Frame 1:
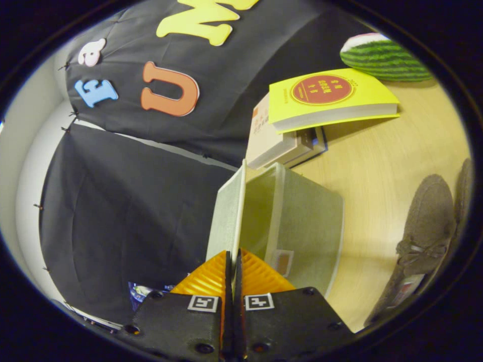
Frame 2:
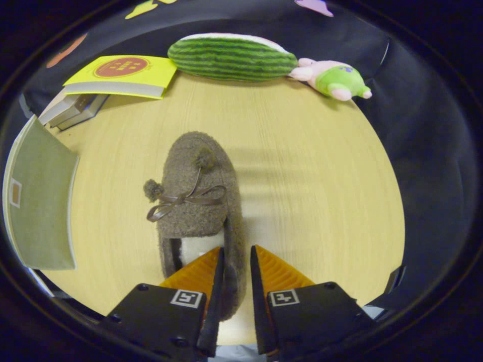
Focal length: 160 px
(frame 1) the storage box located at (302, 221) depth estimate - 21.1 cm
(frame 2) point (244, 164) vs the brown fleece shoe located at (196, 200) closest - The brown fleece shoe located at (196, 200)
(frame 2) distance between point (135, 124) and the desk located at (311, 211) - 35.9 cm
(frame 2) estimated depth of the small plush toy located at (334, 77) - 24.1 cm
